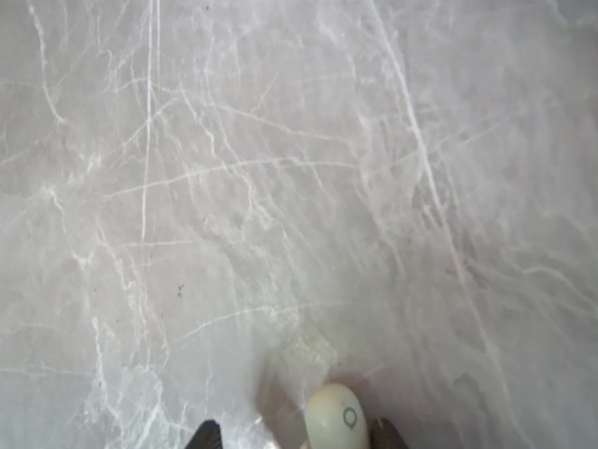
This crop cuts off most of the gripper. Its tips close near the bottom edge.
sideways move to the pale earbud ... 1.1 centimeters right
